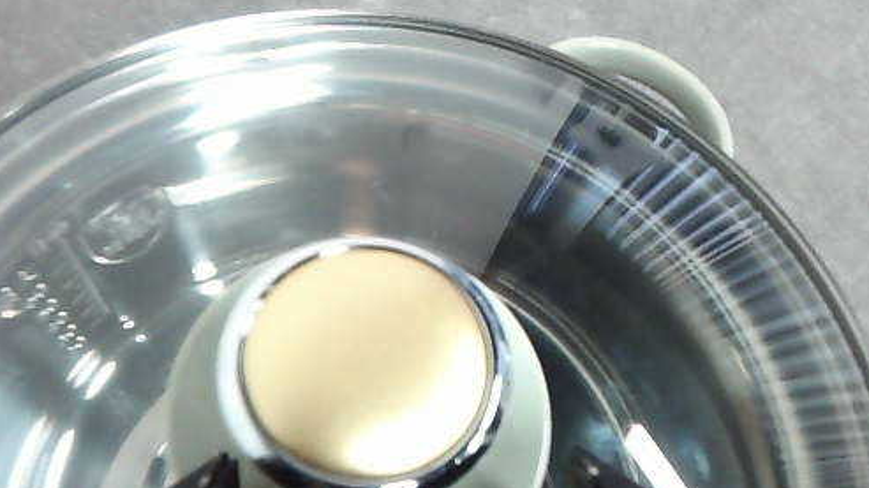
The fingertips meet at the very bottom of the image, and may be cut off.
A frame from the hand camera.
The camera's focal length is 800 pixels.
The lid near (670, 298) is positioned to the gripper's right.
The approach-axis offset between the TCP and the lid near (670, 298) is 9.3 cm.
